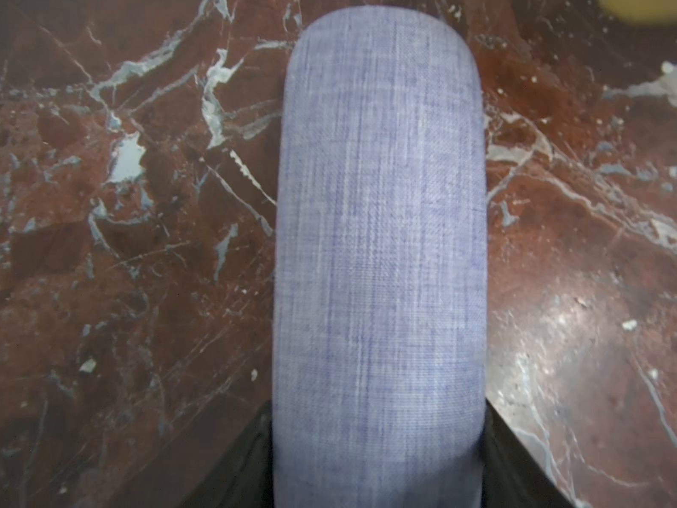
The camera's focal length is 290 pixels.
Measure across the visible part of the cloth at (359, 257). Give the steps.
Physical size ~ 5.8 cm
Edges: (276, 256), (486, 259)
Apparent size = sqrt((486 - 276)**2 + (259 - 256)**2) = 210 px
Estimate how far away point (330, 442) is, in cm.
6.8
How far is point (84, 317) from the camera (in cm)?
11.4
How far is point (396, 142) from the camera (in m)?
0.074
